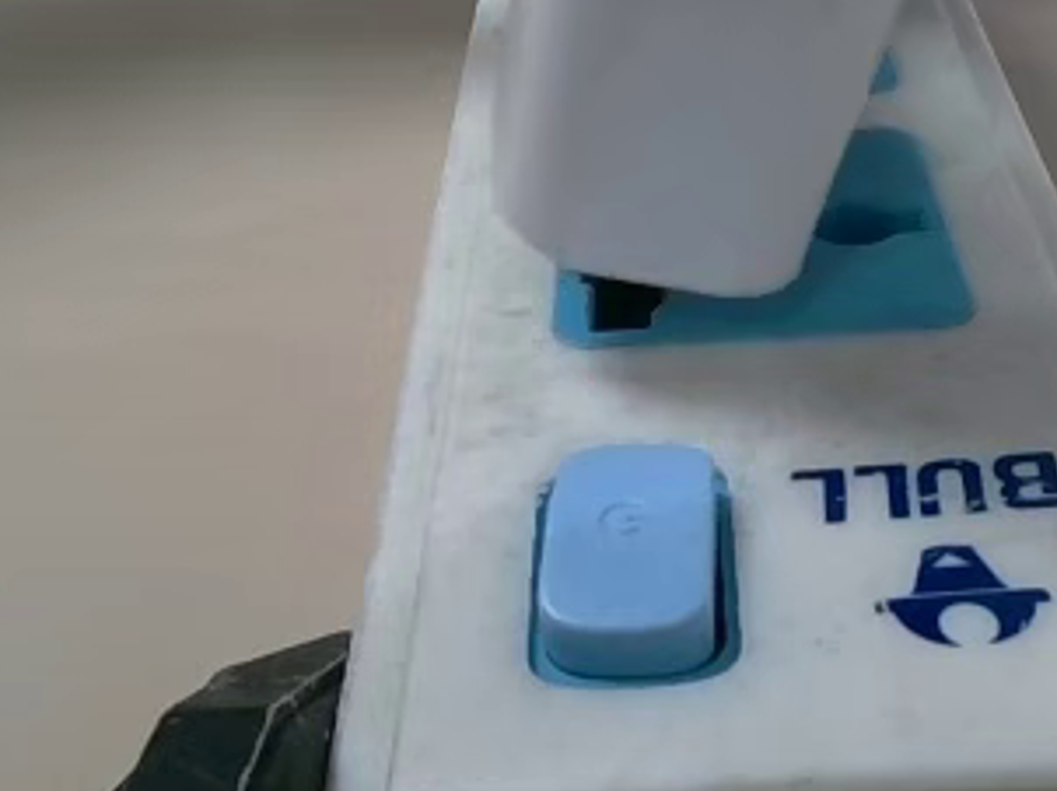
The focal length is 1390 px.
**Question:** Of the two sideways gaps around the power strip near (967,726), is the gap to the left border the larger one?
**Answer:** yes

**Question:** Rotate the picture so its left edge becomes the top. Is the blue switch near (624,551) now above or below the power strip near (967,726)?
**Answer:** above

